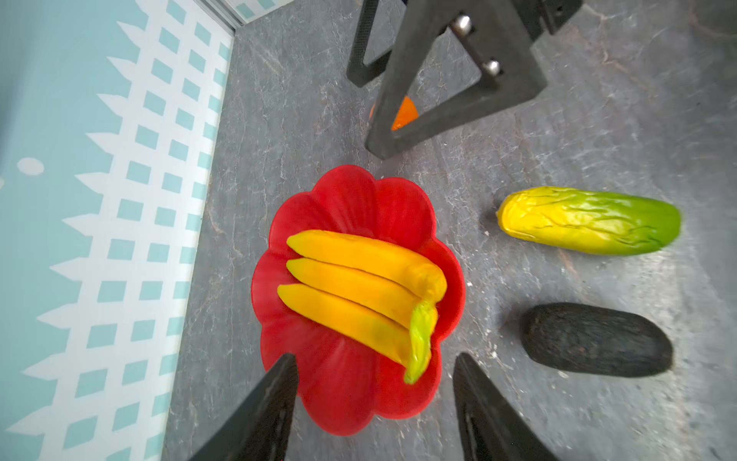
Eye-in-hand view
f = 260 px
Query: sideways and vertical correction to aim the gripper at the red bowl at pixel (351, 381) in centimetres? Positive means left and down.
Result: [2.0, 17.9]
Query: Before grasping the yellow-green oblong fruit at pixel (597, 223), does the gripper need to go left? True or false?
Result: False
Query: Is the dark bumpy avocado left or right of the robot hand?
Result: right
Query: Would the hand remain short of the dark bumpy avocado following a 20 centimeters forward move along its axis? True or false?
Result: False
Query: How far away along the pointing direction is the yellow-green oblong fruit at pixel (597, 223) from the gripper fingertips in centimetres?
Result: 11.5
